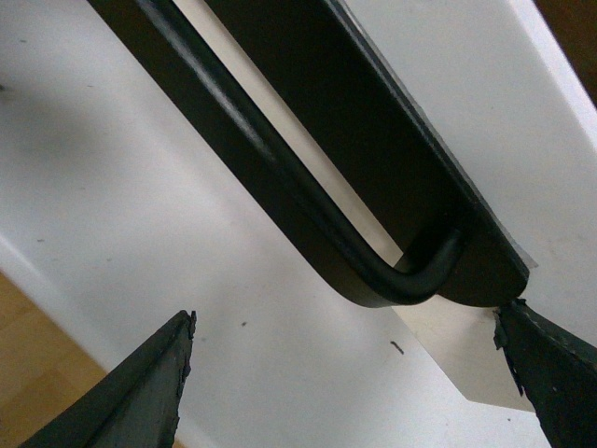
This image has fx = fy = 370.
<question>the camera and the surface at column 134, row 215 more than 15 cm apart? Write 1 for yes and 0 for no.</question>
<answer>1</answer>
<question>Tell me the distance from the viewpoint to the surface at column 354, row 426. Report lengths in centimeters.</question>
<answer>The depth is 25.3 cm.</answer>
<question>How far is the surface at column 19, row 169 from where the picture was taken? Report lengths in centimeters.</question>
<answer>Depth: 19.6 cm.</answer>
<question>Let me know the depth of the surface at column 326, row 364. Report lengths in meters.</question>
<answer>Looks like 0.255 m.</answer>
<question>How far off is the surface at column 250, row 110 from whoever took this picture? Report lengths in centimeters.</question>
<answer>It's roughly 7.4 cm from the lens.</answer>
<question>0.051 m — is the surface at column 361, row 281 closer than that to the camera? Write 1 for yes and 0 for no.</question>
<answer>0</answer>
